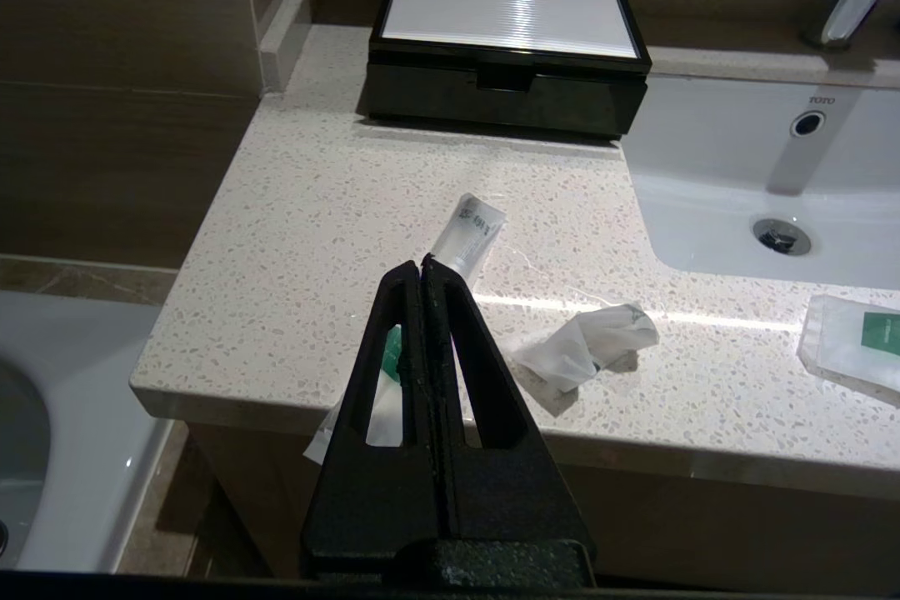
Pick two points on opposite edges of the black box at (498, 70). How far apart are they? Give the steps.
True size ≈ 21.1 cm
Endpoints: (367, 70), (650, 70)
Size in pixels = 650 − 367 = 283 px
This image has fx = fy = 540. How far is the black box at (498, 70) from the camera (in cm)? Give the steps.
Distance = focal length × true size ÷ size in pixels = 540 × 21.1 ÷ 283 = 40.3 cm
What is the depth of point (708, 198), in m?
0.621
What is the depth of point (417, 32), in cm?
42.3
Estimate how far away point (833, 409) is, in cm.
28.8
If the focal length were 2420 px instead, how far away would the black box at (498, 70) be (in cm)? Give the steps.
Distance = focal length × true size ÷ size in pixels = 2420 × 21.1 ÷ 283 = 180.4 cm
